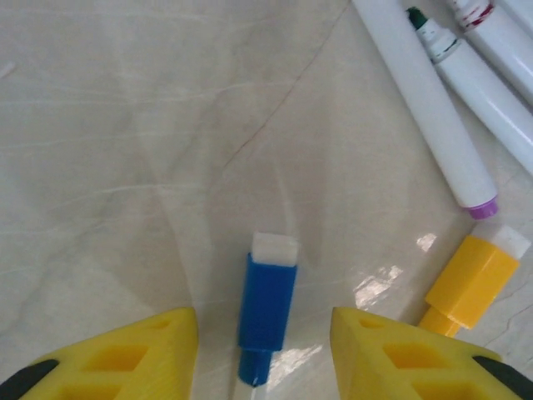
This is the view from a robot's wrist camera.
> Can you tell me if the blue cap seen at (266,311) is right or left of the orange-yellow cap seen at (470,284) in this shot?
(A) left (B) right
A
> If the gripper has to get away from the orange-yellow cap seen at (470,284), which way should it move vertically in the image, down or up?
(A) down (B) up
A
